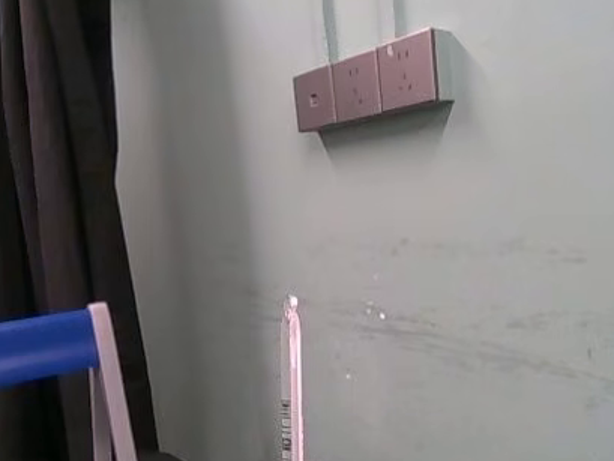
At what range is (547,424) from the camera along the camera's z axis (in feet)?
2.347

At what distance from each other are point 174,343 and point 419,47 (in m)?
0.962

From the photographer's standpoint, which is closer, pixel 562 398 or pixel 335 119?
pixel 562 398

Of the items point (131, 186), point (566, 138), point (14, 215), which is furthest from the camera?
point (131, 186)

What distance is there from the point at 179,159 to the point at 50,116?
0.356 m

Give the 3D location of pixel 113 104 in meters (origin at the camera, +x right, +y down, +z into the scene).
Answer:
(-0.396, -0.257, 1.194)

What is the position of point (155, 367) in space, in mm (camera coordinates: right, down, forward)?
(-406, 365, 1532)

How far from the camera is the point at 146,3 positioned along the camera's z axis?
4.419 feet

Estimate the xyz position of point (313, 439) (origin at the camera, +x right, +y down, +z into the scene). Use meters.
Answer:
(0.010, 0.381, 1.059)

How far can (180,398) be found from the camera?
1.448m

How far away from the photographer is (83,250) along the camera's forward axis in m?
1.008

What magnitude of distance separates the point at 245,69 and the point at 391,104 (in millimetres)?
389

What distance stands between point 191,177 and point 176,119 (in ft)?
0.452

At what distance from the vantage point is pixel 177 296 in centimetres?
139.3

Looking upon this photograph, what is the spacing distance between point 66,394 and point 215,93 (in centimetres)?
63.8

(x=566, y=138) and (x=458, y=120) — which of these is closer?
(x=566, y=138)

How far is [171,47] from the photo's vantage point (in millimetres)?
1280

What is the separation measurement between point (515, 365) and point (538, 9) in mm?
410

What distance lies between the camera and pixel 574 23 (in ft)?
2.153

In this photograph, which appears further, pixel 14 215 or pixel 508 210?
pixel 14 215

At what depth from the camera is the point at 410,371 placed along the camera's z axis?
86.7cm

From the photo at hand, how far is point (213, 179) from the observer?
121.1 centimetres

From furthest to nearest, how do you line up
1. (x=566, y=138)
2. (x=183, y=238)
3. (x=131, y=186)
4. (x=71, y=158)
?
(x=131, y=186) → (x=183, y=238) → (x=71, y=158) → (x=566, y=138)
